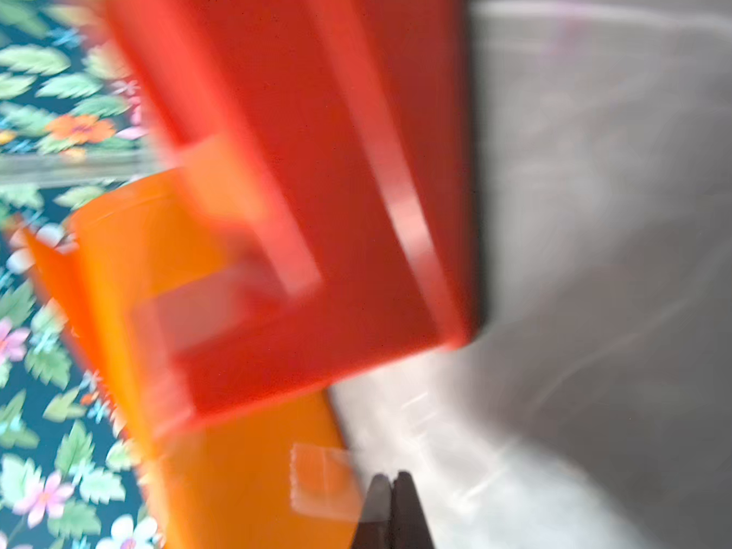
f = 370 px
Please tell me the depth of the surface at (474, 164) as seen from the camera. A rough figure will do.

around 82 millimeters

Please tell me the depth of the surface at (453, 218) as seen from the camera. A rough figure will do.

around 76 millimeters

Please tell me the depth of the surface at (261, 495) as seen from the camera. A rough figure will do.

around 154 millimeters

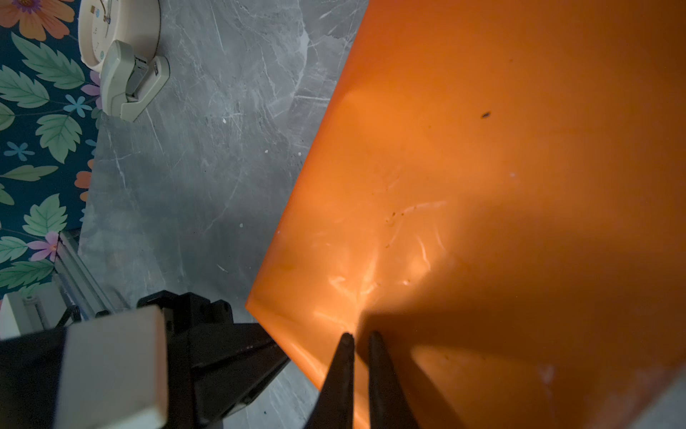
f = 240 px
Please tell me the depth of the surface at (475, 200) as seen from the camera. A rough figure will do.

around 75 millimeters

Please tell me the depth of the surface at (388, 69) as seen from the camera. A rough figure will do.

around 89 millimeters

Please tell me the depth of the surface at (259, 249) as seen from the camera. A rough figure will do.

around 230 millimeters

